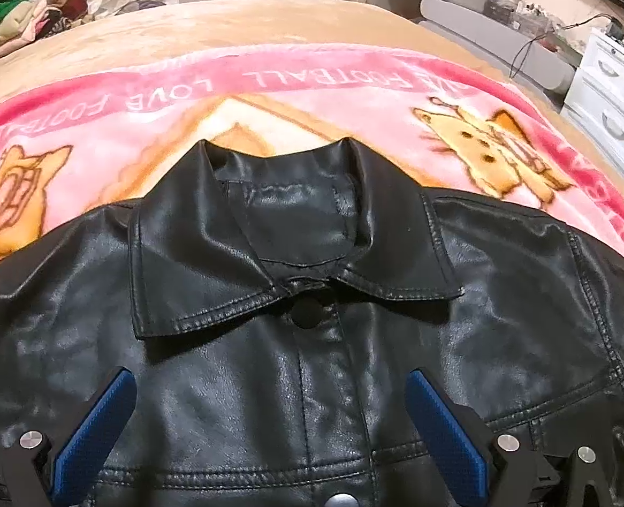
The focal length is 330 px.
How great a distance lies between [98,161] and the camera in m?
0.264

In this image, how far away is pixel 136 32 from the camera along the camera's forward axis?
0.689 metres

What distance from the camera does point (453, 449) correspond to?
0.074 metres

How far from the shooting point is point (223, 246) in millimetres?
178

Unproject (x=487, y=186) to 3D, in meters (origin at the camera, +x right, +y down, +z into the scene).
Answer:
(0.174, -0.069, 0.289)

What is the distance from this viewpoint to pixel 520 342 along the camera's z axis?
0.565 feet

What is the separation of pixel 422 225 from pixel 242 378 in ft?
0.469

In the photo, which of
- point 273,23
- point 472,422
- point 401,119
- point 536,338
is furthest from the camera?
point 273,23

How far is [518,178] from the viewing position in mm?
308

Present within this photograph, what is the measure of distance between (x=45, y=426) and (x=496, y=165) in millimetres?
438

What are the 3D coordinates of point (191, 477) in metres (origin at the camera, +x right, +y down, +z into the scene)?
(-0.052, 0.100, 0.116)

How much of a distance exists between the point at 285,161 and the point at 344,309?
13.9cm

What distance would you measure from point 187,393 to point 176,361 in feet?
0.058

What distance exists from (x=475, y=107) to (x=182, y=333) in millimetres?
487

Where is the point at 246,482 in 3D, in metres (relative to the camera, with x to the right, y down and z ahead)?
(-0.026, 0.101, 0.118)

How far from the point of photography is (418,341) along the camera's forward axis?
0.174 m

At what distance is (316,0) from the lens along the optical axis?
1082 mm

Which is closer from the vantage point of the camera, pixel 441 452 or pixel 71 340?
pixel 441 452

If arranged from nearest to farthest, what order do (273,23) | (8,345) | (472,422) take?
(472,422) < (8,345) < (273,23)

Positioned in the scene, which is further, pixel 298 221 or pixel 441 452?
pixel 298 221

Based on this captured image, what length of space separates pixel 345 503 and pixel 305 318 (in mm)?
97

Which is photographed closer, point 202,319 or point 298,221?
point 202,319

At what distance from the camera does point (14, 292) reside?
0.432 feet
